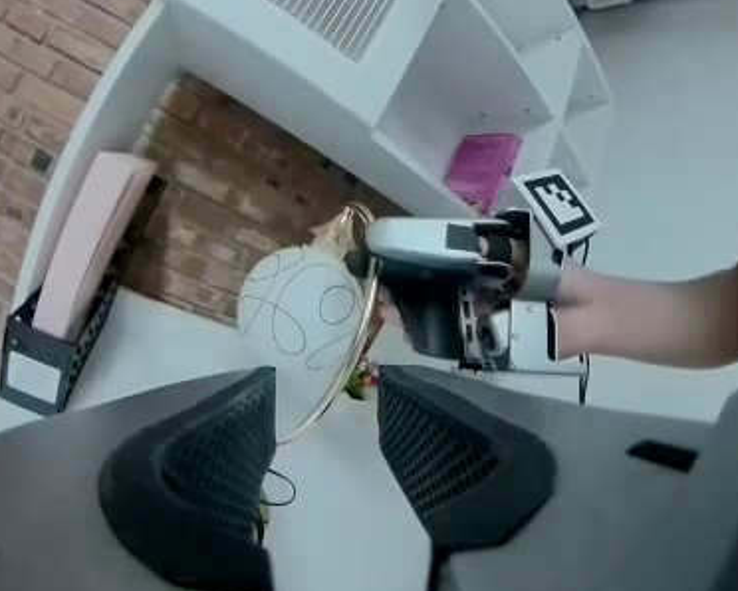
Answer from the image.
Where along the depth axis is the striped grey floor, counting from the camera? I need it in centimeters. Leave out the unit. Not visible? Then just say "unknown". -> unknown
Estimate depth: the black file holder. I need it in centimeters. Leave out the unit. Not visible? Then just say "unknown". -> 22.5
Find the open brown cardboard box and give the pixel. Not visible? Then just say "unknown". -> unknown
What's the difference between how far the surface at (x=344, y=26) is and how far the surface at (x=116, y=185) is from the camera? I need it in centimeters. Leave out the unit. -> 5.9
